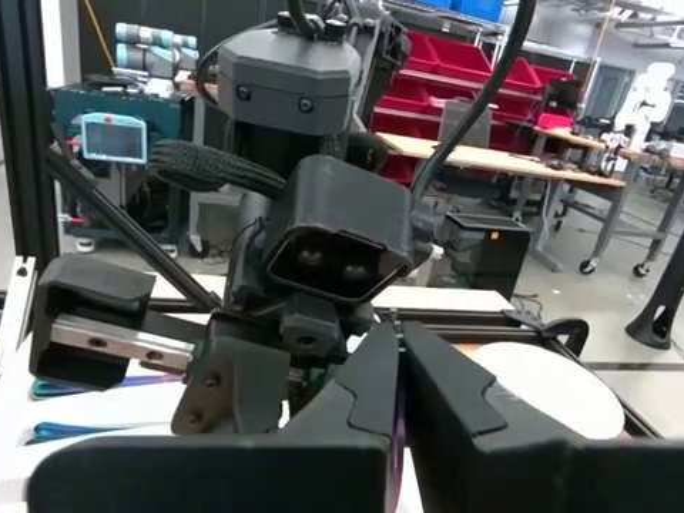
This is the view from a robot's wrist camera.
Pixel [117, 81] — depth, in m?

2.47 meters

Pixel [64, 93] — depth, in m?

2.31 meters

Pixel [344, 371] — depth, in m?

0.08 meters

Pixel [429, 280] — depth, in m?

2.66 meters

Pixel [641, 22] — depth, in m?

4.45 meters

Pixel [574, 329] — depth, in m?

0.75 meters

what is distance of pixel [382, 126] to the camera
(in m)

3.73 meters

